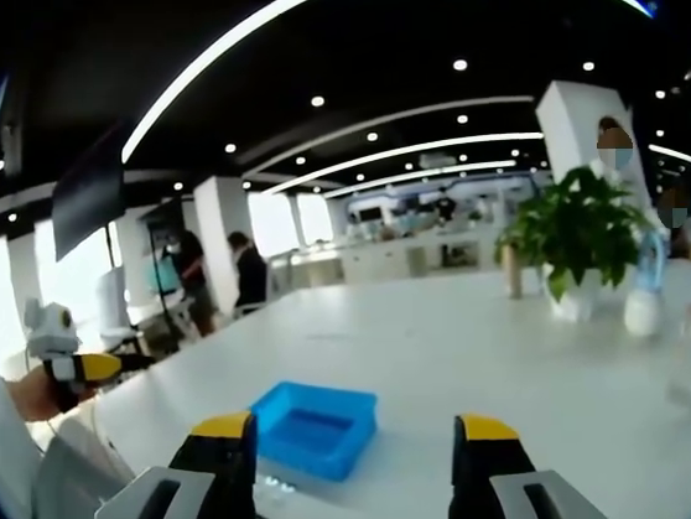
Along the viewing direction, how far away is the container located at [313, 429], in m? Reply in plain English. I'd estimate 0.32 m.
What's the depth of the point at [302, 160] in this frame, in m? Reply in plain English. It's 4.29 m away.
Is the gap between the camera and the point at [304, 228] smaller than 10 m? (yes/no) yes
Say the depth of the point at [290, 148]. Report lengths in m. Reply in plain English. It's about 3.58 m away.
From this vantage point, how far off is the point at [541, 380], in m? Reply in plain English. The depth is 0.29 m.
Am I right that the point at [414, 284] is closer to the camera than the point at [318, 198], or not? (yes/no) yes
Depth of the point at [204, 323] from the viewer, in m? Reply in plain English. Somewhere near 2.32 m.
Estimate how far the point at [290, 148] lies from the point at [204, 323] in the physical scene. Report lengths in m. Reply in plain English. Approximately 2.67 m.
